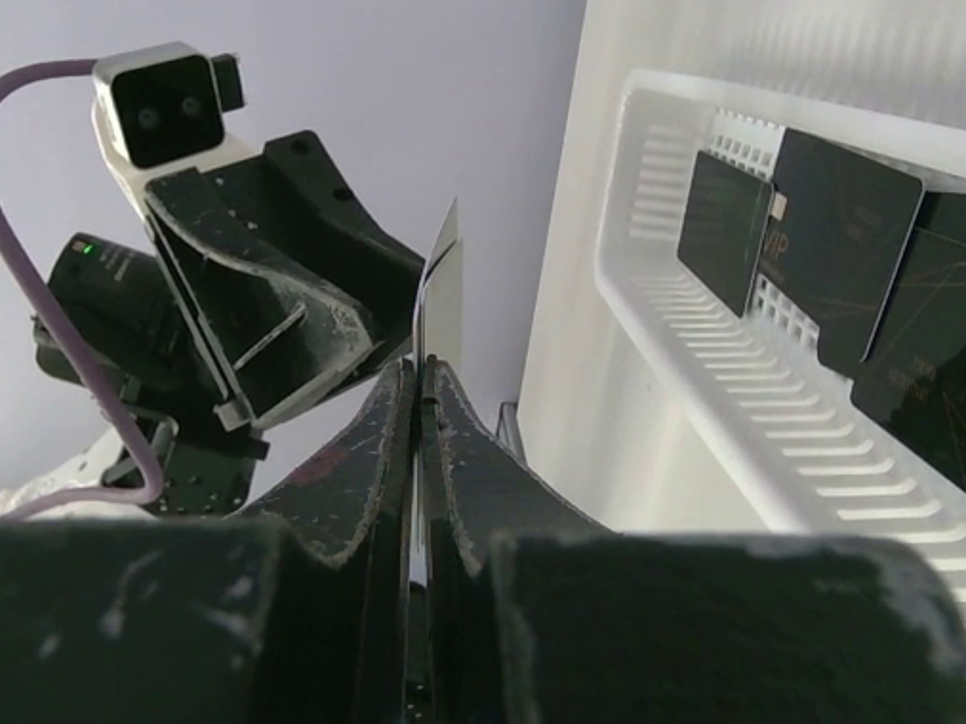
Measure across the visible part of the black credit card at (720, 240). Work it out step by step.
Physical span ≈ 5.2 cm
Edge pixels: (710, 287), (736, 168)
Span in pixels = √((736 − 710)² + (287 − 168)²) = 122 px
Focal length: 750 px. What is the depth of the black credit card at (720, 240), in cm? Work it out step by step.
Depth = focal length × physical span ÷ span in pixels = 750 × 5.2 ÷ 122 = 32.0 cm
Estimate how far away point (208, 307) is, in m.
0.263
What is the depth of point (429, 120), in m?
0.705
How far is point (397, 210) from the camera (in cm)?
73.8
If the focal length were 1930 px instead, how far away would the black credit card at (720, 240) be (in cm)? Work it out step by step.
Depth = focal length × physical span ÷ span in pixels = 1930 × 5.2 ÷ 122 = 82.3 cm
